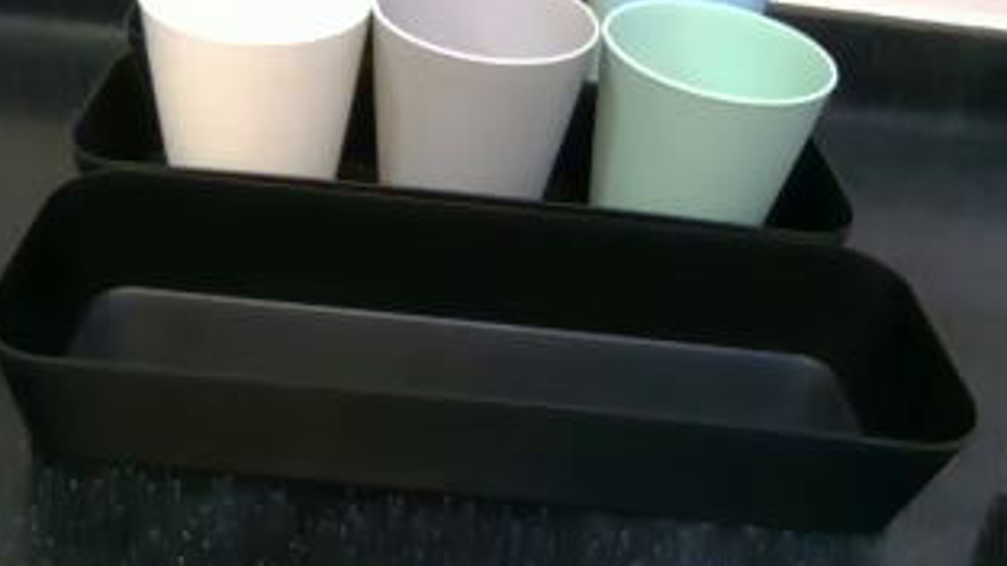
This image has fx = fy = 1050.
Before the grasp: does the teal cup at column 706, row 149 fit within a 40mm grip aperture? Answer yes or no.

no

